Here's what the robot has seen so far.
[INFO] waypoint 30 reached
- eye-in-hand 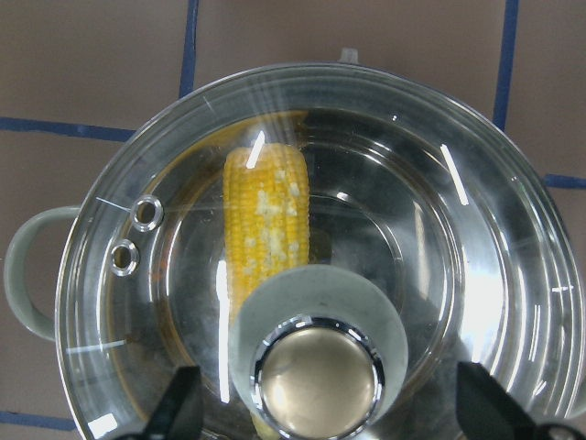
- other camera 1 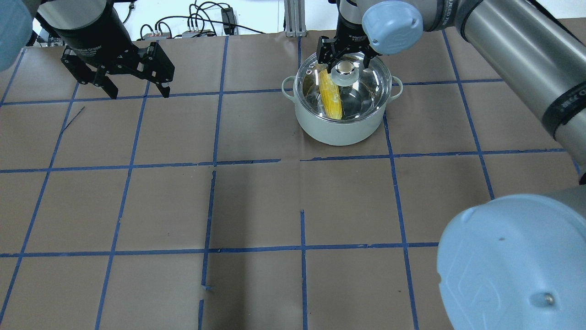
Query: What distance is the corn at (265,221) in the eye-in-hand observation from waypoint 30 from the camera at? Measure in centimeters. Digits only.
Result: 22.9
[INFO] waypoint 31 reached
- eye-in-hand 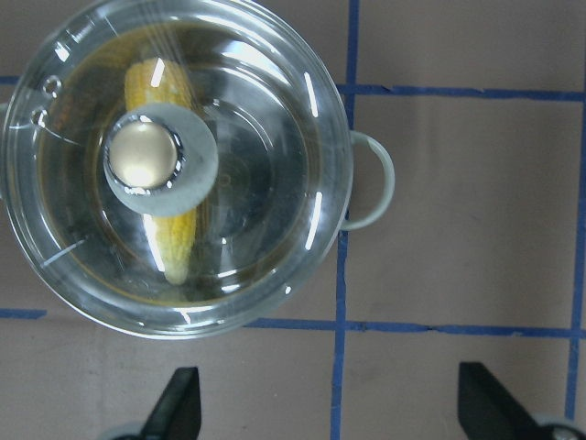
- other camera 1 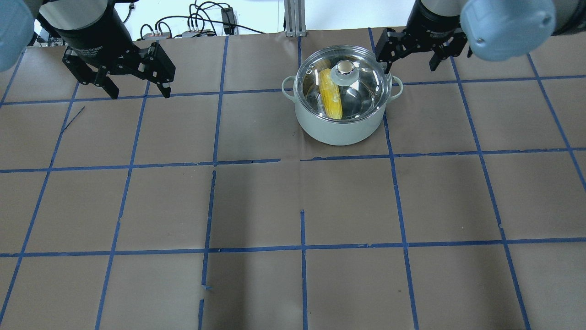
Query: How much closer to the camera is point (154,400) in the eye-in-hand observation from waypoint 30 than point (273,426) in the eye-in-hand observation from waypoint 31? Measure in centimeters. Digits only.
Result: 20.5
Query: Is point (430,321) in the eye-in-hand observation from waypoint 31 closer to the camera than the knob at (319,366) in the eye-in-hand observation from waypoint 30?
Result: No.
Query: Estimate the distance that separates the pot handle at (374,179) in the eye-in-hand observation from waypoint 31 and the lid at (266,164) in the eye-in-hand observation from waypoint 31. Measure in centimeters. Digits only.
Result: 11.2
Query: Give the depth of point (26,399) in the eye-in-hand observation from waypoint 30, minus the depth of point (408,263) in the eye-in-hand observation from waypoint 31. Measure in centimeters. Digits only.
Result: -8.2
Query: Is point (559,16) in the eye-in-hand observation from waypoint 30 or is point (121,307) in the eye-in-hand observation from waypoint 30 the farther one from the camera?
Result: point (559,16) in the eye-in-hand observation from waypoint 30
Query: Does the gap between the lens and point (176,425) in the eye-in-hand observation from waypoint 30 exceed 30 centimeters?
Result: No.
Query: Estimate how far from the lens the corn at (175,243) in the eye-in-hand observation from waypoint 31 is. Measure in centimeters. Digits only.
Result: 32.5
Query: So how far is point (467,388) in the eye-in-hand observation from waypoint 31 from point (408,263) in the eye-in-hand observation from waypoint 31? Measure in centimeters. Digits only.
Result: 29.2
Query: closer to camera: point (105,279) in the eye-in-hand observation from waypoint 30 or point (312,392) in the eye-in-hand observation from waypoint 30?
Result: point (312,392) in the eye-in-hand observation from waypoint 30
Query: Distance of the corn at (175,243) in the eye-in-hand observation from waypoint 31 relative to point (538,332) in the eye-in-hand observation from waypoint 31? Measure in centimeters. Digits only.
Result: 36.0
